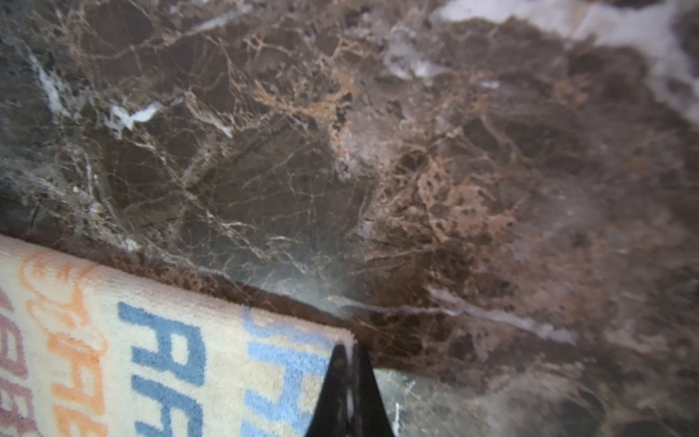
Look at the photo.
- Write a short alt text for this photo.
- Patterned cloth beside a gripper on a stone-look surface
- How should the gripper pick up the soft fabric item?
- Pinch a fold or the edge near the corner and lift slowly so it doesn't slip.
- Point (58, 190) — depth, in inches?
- It's about 4.8 in away.
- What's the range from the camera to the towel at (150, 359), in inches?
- About 4.6 in from the camera.
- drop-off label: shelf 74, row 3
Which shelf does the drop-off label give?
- Shelf 74
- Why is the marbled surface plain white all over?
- It isn't plain white; it is mostly brown with lighter veins and patches.
